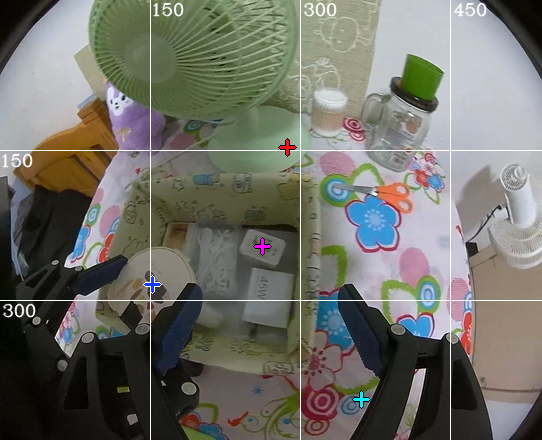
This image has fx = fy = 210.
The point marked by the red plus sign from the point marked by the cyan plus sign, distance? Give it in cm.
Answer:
35.9cm
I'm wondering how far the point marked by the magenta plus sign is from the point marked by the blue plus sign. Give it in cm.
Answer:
10.5cm
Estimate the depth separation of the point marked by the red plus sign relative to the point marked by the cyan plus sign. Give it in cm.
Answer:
13.5cm
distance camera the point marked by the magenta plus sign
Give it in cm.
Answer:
19.8cm
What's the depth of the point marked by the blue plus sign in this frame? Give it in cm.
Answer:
13.7cm
